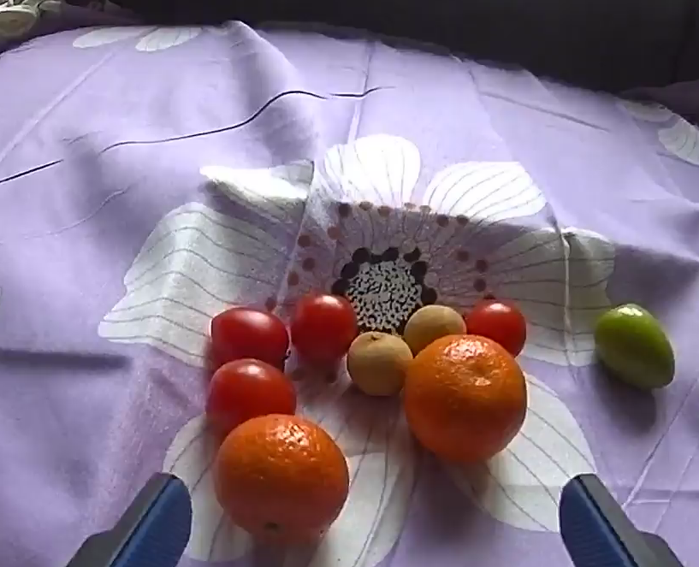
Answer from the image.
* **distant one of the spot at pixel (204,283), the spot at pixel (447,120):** the spot at pixel (447,120)
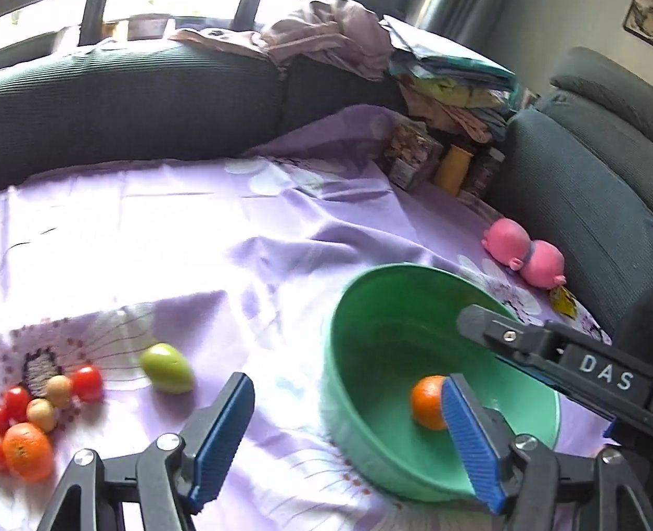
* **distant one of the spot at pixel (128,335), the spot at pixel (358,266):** the spot at pixel (358,266)
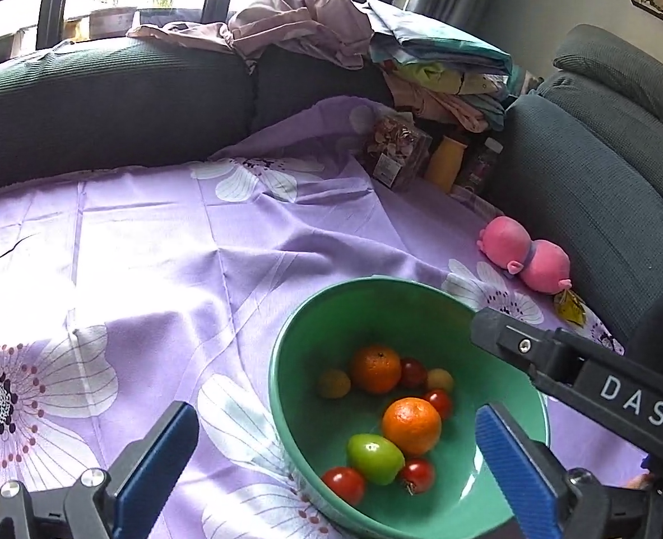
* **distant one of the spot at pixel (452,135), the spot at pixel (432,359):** the spot at pixel (452,135)
